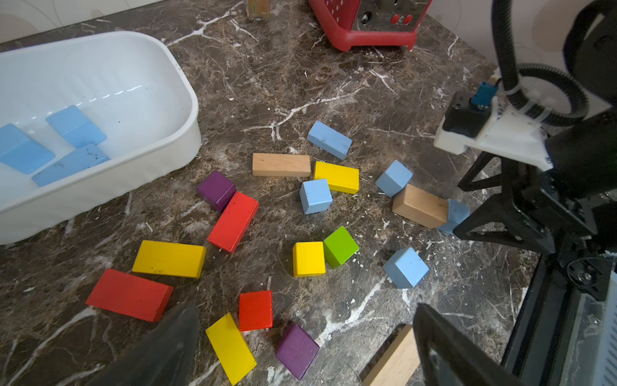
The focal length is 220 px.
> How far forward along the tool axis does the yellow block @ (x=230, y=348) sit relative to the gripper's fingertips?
5.2 centimeters
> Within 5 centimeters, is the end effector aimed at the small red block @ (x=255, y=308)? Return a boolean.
false
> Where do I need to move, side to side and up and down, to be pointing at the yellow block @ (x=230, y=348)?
left 6.9 centimeters, then down 11.8 centimeters
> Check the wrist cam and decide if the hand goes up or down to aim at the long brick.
up
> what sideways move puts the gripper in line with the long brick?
right 3.1 centimeters
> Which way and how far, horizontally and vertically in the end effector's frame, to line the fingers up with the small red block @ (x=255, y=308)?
left 4.7 centimeters, then down 8.9 centimeters
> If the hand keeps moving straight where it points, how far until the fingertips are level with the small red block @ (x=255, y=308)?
6.8 centimeters
